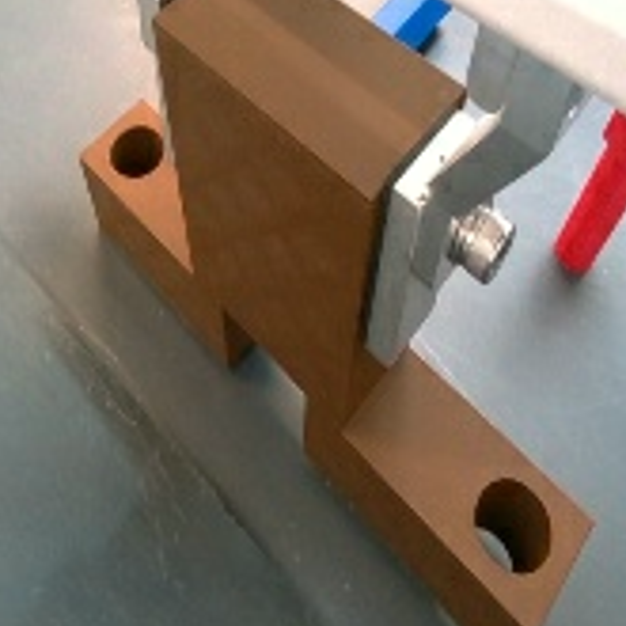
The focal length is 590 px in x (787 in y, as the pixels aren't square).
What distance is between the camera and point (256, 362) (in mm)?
211

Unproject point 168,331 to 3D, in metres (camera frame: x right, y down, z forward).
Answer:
(-0.053, 0.005, 0.213)

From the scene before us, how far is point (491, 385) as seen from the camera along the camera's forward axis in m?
0.215

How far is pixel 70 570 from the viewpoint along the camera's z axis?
0.422 ft

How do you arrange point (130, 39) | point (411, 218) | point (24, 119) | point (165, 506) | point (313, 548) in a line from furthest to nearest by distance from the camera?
point (130, 39) > point (24, 119) > point (313, 548) > point (165, 506) > point (411, 218)

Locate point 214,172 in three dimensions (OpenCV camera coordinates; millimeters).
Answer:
(-23, -25, 139)

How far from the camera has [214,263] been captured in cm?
16.6

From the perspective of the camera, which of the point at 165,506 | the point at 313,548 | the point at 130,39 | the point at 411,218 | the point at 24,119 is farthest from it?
the point at 130,39

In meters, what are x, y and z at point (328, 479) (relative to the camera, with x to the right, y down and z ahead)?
(0.005, 0.042, 0.196)

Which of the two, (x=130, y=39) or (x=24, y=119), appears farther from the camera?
(x=130, y=39)

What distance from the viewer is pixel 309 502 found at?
19.2 cm

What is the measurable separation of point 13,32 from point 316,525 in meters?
0.223

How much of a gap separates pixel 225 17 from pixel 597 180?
14.6 centimetres

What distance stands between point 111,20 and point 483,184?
9.08 inches

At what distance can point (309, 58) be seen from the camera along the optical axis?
122mm

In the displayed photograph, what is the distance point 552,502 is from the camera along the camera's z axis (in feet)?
0.523

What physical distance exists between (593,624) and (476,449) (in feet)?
0.208

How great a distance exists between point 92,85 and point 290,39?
0.168m

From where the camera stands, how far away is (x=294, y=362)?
0.532ft

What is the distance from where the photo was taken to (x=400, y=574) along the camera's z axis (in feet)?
0.608

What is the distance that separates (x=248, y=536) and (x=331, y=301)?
8.2 cm

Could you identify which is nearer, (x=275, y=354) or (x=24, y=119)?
(x=275, y=354)

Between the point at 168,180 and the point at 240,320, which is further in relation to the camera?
the point at 168,180
